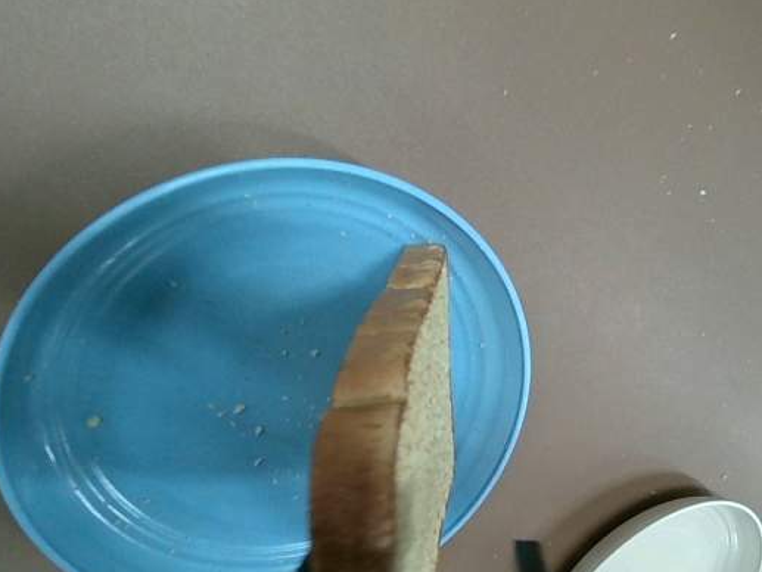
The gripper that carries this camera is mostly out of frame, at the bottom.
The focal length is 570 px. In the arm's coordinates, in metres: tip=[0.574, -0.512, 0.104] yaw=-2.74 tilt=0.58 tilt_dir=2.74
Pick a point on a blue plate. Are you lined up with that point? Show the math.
Blue plate: pixel (167, 363)
Going straight down, the gripper lands at: (425, 570)
Gap right in the picture ~ -0.061 m
Gap up in the picture ~ 0.030 m
Picture right, in the arm's axes = (cos(yaw), sin(yaw)) = (cos(-2.74), sin(-2.74)) = (-0.920, -0.391)
Picture up, in the arm's axes = (-sin(yaw), cos(yaw)) = (0.391, -0.920)
Move = gap right * picture right + gap up * picture up = -0.061 * (-0.920, -0.391) + 0.030 * (0.391, -0.920) = (0.068, -0.004) m
Goal = tip + move = (0.574, -0.512) + (0.068, -0.004) = (0.642, -0.516) m
Length of the move = sqrt(0.068**2 + (-0.004)**2) = 0.068 m
Lined up (within 0.02 m)? 0.068 >= 0.02, so no
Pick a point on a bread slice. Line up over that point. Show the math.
Bread slice: pixel (383, 451)
Going straight down, the gripper lands at: (425, 570)
Gap right in the picture ~ -0.016 m
Gap up in the picture ~ 0.069 m
Picture right, in the arm's axes = (cos(yaw), sin(yaw)) = (cos(-2.74), sin(-2.74)) = (-0.920, -0.391)
Picture up, in the arm's axes = (-sin(yaw), cos(yaw)) = (0.391, -0.920)
Move = gap right * picture right + gap up * picture up = -0.016 * (-0.920, -0.391) + 0.069 * (0.391, -0.920) = (0.042, -0.057) m
Goal = tip + move = (0.574, -0.512) + (0.042, -0.057) = (0.616, -0.569) m
Length of the move = sqrt(0.042**2 + (-0.057)**2) = 0.071 m
Already lined up (within 0.02 m)? 0.071 >= 0.02, so no
